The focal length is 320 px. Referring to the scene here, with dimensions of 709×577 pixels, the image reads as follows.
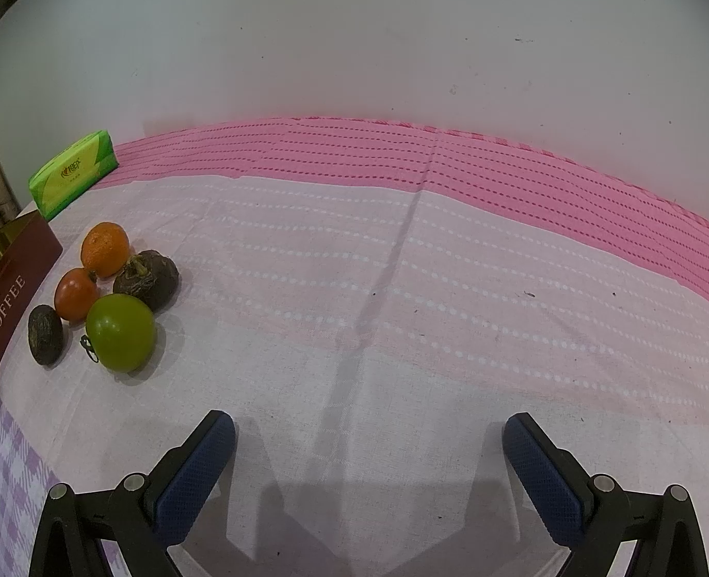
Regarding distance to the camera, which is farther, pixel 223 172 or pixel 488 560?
pixel 223 172

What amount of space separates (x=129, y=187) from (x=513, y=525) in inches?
15.76

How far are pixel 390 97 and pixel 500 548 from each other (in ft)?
1.204

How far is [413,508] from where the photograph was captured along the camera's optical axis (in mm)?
86

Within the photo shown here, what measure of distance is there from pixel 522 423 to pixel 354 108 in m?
0.337

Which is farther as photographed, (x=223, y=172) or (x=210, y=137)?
(x=210, y=137)

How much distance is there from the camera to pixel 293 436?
0.347 ft

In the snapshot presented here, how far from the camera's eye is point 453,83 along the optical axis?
0.265 meters

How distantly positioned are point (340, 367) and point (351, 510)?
56mm

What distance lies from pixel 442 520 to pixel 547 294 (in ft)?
0.407

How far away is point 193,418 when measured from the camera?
11.0cm

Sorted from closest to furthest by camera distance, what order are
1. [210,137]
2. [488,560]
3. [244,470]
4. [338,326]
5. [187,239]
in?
[488,560]
[244,470]
[338,326]
[187,239]
[210,137]

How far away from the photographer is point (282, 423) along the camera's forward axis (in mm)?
109

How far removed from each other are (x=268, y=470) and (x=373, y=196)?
17.2cm

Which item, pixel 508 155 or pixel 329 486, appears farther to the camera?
pixel 508 155

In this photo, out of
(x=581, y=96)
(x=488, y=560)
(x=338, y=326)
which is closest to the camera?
(x=488, y=560)

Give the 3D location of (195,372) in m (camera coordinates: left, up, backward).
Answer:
(0.070, -0.035, -0.124)

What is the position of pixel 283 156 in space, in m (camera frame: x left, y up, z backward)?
(0.063, 0.116, -0.259)

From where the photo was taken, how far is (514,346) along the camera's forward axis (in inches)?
5.02

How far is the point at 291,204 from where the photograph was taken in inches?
8.11

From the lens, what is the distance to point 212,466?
0.274 feet

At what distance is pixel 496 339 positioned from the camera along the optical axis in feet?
0.429

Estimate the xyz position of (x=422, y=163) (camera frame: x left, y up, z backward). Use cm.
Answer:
(-5.4, 10.2, -24.2)
